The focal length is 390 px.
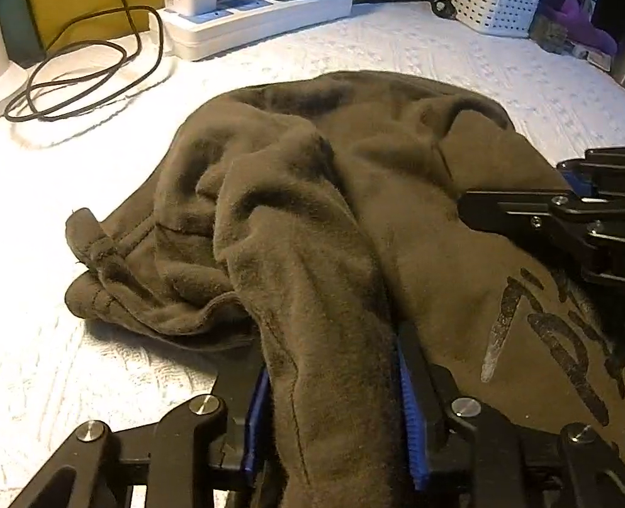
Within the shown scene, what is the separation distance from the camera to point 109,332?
0.121 meters

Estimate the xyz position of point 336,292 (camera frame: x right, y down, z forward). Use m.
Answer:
(0.006, 0.010, 0.098)

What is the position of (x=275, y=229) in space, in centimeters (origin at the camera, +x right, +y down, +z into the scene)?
(-1.0, -0.6, 10.3)

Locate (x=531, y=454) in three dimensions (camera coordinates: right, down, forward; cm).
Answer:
(4.3, 4.1, 6.2)

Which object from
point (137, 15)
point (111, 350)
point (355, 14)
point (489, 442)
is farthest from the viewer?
point (355, 14)

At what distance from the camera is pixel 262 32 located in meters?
0.261

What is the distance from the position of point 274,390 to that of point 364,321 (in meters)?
0.028

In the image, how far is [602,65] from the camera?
1.120ft

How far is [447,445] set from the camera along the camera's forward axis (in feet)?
0.226

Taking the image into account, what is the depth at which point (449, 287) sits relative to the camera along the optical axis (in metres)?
0.120

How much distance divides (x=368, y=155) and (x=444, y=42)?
238 millimetres

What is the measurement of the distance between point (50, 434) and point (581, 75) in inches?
19.92

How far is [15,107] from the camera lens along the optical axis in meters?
0.189

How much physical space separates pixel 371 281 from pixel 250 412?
0.048 m

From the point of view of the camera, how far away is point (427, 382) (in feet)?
0.282

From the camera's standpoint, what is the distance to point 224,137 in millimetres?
128

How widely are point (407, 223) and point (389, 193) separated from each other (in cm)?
1.5

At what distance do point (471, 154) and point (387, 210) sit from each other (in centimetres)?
5.4

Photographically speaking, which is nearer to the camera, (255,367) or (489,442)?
(489,442)

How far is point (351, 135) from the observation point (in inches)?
6.41

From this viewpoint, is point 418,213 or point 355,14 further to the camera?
point 355,14

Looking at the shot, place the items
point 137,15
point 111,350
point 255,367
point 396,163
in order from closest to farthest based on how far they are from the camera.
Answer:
point 255,367
point 111,350
point 396,163
point 137,15

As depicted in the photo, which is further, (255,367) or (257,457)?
(255,367)
